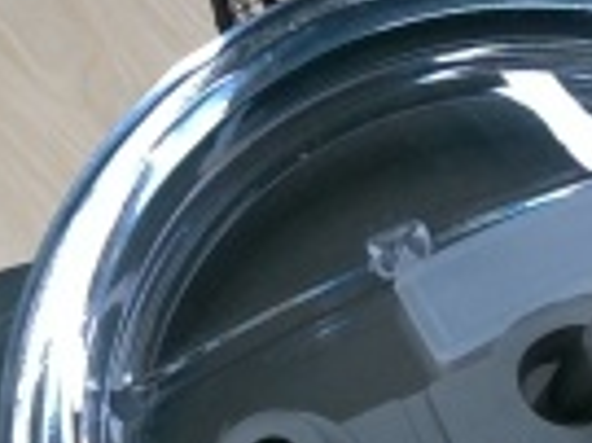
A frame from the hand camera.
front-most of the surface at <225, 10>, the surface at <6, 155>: the surface at <225, 10>
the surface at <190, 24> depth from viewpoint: 474 millimeters
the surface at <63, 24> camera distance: 485 millimeters
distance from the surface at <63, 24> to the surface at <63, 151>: 82 millimeters
